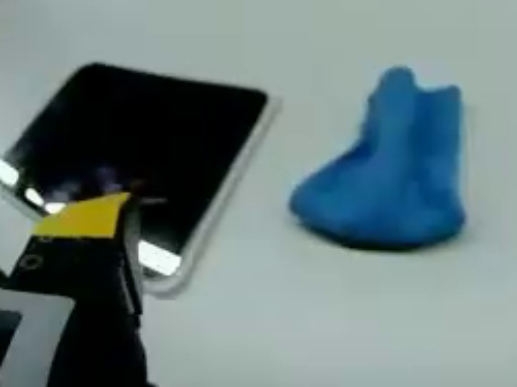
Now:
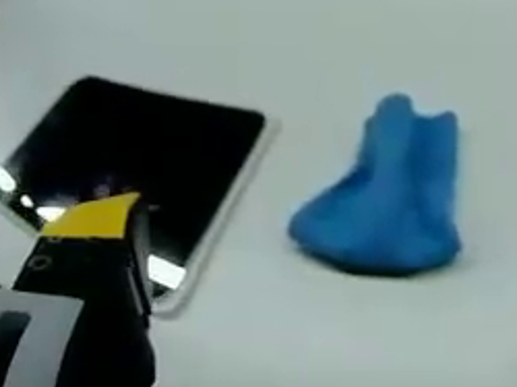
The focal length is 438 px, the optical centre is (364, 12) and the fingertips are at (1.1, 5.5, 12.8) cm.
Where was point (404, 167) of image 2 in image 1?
[407, 141]
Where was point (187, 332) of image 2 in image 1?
[184, 314]
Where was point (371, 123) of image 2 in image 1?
[373, 97]
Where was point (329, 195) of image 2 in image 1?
[332, 168]
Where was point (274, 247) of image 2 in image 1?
[274, 223]
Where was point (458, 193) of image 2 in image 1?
[461, 167]
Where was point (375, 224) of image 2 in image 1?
[378, 197]
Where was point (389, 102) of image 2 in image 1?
[392, 76]
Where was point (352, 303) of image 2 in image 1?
[352, 281]
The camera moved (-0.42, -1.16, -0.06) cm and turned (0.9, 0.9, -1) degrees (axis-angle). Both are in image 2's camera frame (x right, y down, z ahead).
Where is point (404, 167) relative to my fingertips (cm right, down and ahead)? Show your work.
Same point in image 1: (407, 141)
Lens distortion: too large to triangulate
Estimated depth ≈ 22.8 cm
Right of the camera ≈ 2.2 cm
Down from the camera ≈ 8.4 cm
Offset = (right, down, depth) − fingertips = (2.2, 8.4, 22.8) − (1.1, 5.5, 12.8) = (1.1, 2.9, 10.0) cm
Would the fingertips close on that exact spot? no
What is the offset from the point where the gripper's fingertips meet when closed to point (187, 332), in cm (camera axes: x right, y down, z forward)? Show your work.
Same point in image 1: (184, 314)
Lens distortion: too large to triangulate
Estimated depth ≈ 16.9 cm
Right of the camera ≈ -9.3 cm
Down from the camera ≈ 16.7 cm
Offset = (right, down, depth) − fingertips = (-9.3, 16.7, 16.9) − (1.1, 5.5, 12.8) = (-10.4, 11.2, 4.1) cm
Would the fingertips close on that exact spot? no
